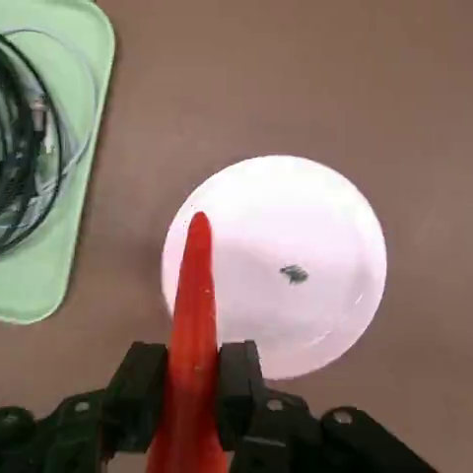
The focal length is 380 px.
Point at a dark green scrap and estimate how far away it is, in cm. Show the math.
Pixel: (296, 274)
Edge pixels: (283, 274), (307, 274)
Size in the image = 307 − 283 = 24 px
Physical size ≈ 2.1 cm
Distance from the camera = focal length × physical size ÷ size in the image = 380 × 2.1 ÷ 24 = 33.2 cm
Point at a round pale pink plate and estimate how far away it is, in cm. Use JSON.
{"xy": [264, 325], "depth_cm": 32.7}
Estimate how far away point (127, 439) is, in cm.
10.4
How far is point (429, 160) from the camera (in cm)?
33.1
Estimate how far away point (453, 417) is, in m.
0.350
